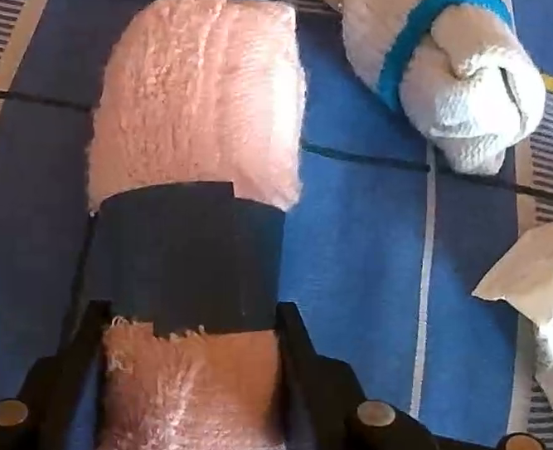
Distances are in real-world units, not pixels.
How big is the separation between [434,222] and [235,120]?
0.065 m

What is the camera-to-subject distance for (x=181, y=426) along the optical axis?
0.087 m

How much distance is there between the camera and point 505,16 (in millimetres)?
117

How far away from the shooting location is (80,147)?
12.8cm

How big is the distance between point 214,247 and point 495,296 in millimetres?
67

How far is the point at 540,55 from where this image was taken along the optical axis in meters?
0.167

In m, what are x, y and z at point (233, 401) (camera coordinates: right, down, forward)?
(-0.007, 0.033, 0.091)

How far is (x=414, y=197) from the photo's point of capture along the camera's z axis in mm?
140

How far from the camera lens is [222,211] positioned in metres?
0.101

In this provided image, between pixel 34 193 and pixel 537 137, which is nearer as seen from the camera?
pixel 34 193

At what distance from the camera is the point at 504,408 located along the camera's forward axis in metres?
0.127

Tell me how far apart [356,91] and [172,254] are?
0.263 feet

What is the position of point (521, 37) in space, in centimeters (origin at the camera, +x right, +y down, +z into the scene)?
(9.5, -6.7, 16.8)

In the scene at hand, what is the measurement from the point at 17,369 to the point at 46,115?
6.9cm

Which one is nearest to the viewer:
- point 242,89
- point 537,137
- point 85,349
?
point 85,349

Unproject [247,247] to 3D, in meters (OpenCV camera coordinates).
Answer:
(-0.006, 0.004, 0.101)

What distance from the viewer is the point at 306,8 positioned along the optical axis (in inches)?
6.05

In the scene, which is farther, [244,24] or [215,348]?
[244,24]

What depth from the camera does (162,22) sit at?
113mm

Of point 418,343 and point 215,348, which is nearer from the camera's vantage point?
point 215,348

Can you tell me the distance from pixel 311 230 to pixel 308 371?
4.9 cm

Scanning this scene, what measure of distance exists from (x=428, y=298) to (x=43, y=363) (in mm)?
96

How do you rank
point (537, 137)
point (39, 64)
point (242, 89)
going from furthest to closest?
1. point (537, 137)
2. point (39, 64)
3. point (242, 89)
